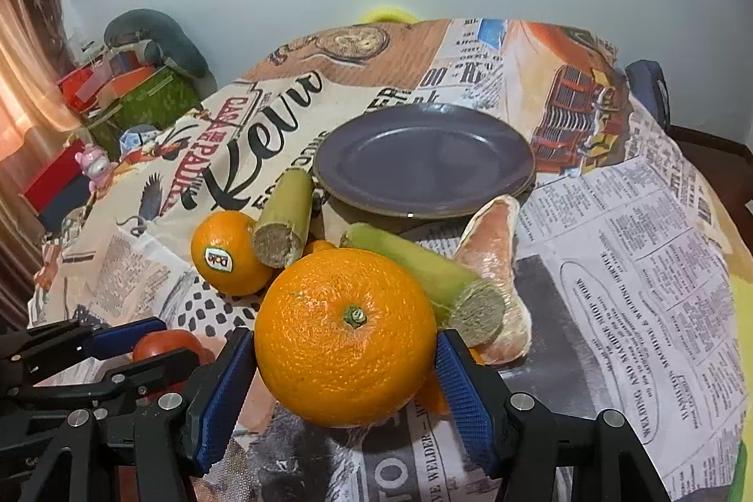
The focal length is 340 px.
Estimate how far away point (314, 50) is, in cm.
48.7
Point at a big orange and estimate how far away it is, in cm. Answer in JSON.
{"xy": [345, 330], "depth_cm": 9.7}
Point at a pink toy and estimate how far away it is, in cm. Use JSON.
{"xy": [95, 163], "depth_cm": 75.0}
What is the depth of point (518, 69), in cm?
34.9
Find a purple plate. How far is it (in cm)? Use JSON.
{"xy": [423, 161], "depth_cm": 28.3}
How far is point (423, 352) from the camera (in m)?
0.10
